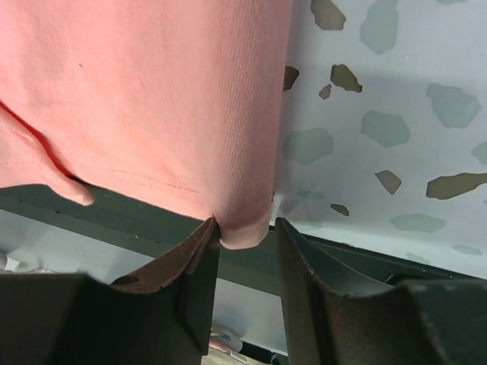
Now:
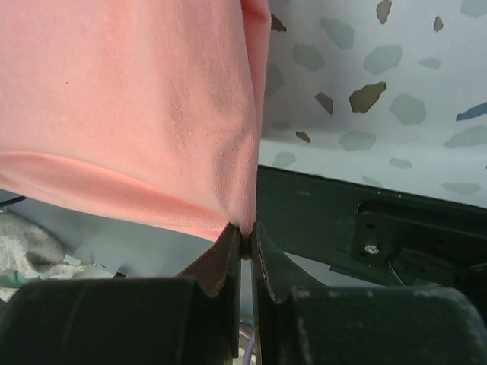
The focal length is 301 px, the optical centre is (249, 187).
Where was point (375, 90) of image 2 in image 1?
[474, 180]
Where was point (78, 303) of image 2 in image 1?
on the gripper
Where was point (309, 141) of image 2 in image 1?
[347, 215]
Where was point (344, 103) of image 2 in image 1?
[417, 186]
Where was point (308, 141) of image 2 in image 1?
[346, 214]
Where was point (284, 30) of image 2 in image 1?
[357, 90]
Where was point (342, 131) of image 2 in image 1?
[400, 212]
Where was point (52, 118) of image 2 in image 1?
out of view
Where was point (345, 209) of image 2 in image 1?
[372, 276]
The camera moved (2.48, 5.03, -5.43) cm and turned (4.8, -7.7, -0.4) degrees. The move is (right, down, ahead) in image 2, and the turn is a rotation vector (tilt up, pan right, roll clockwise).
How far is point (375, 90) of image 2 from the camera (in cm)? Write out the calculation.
Same point in image 1: (474, 180)
Lens distortion: small
With the camera's turn undone = (474, 180) rotated by (-4.8, 7.7, 0.4) degrees = (545, 208)
Disparity in x = 545 - 375 = 170 px
Pixels from centre = 545 - 249 = 296 px
Depth = (focal length * move right - pixels from centre * move ahead) / disparity = (301 * 2.48 - 296 * (-5.43)) / 170 = (746.48 - (-1607.28)) / 170 = 2353.76 / 170 = 13.8 cm
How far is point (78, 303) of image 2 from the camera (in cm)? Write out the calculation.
Same point in image 1: it moves with the camera, so can't triangulate
Estimated depth ~ 3.2 cm
